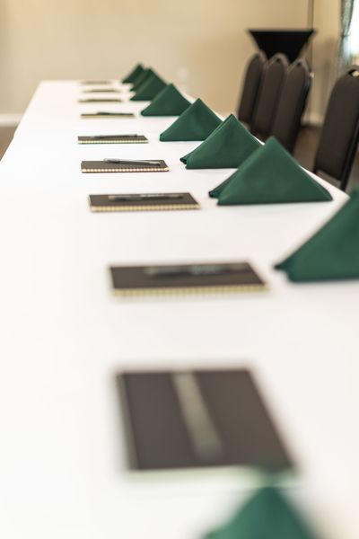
(1) Tell me which of the black notepad at [197, 421] and the black pen at [193, 270] is more distant from the lens.
Solution: Out of the black notepad at [197, 421] and the black pen at [193, 270], the one further from the camera is the black pen.
(2) Tell me which of the spot at [242, 454] and the folded triangular napkin at [269, 180] is more distant from the lens.
Solution: Out of the spot at [242, 454] and the folded triangular napkin at [269, 180], the one further from the camera is the folded triangular napkin at [269, 180].
(3) Camera-to-spot at [328, 335] range? Report lengths in meters.
Solution: The distance between the lens and the spot at [328, 335] is 1.61 m.
(4) Range to the spot at [266, 367]? Report lengths in meters.
Solution: The spot at [266, 367] sits 1.53 m from the camera.
